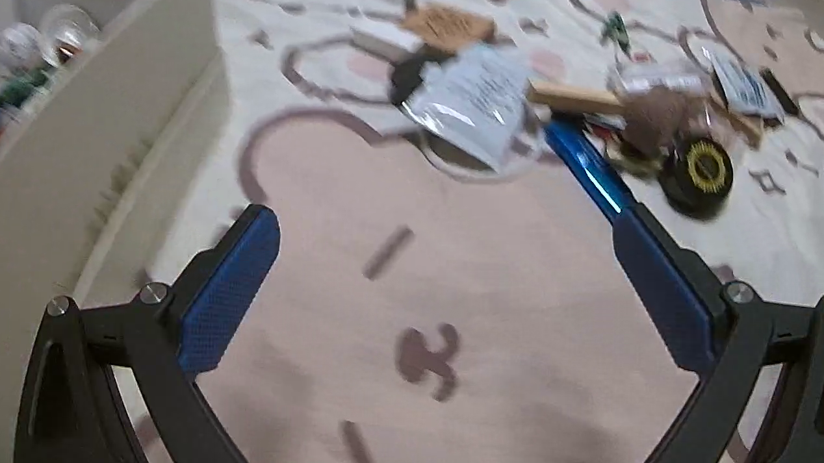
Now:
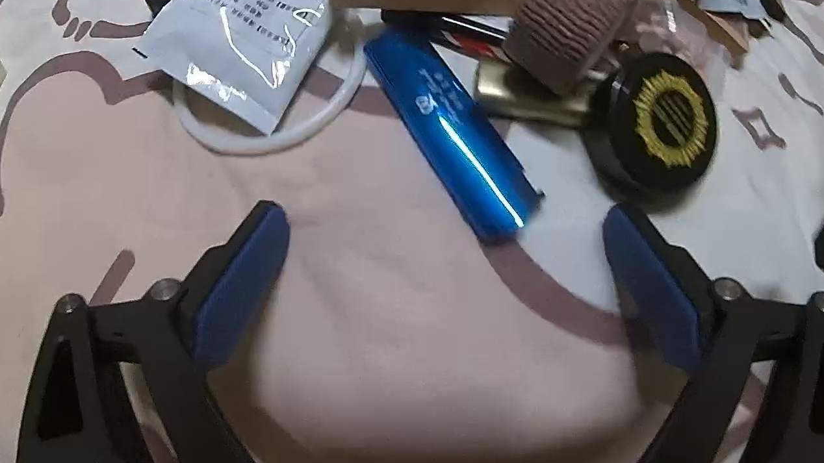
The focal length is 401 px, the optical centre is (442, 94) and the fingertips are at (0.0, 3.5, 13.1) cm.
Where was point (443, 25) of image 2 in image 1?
[585, 120]
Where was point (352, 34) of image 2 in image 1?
[533, 121]
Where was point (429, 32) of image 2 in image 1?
[578, 123]
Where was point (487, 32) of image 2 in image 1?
[608, 126]
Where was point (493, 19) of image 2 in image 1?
[611, 119]
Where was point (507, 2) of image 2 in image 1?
[620, 110]
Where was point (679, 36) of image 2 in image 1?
[712, 127]
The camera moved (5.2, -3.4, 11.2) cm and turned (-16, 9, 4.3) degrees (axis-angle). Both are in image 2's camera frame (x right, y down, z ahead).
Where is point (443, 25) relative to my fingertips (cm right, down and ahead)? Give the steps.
Match in image 1: (585, 120)
Lens distortion: too large to triangulate
Estimated depth ≈ 14.5 cm
Right of the camera = (x − centre x) × depth ÷ focal length = (443 − 442) × 14.5 ÷ 401 = 0.0 cm
Down from the camera = (y − centre y) × depth ÷ focal length = (25 − 94) × 14.5 ÷ 401 = -2.5 cm
Offset = (right, down, depth) − fingertips = (0.0, -2.5, 14.5) − (0.0, 3.5, 13.1) = (0.0, -6.0, 1.4) cm
Would the fingertips close on that exact spot? no
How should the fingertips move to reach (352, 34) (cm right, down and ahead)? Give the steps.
Match in image 1: (533, 121)
Lens distortion: small
With the camera's turn undone = (533, 121) rotated by (16, -9, -4.3) degrees = (467, 4)
Shift in x = 467 − 352 = 115 px
Pixels from centre = 467 − 442 = 25 px
Depth = (focal length × move right − pixels from centre × move ahead) ÷ shift = (401 × 5.2 − 25 × 11.2) ÷ 115 = (2085.2 − 280) ÷ 115 = 1805.2 ÷ 115 = 15.7 cm
Right of the camera = (x − centre x) × depth ÷ focal length = (352 − 442) × 15.7 ÷ 401 = -3.5 cm
Down from the camera = (y − centre y) × depth ÷ focal length = (34 − 94) × 15.7 ÷ 401 = -2.3 cm
Offset = (right, down, depth) − fingertips = (-3.5, -2.3, 15.7) − (0.0, 3.5, 13.1) = (-3.5, -5.8, 2.6) cm
Would the fingertips close on that exact spot? no
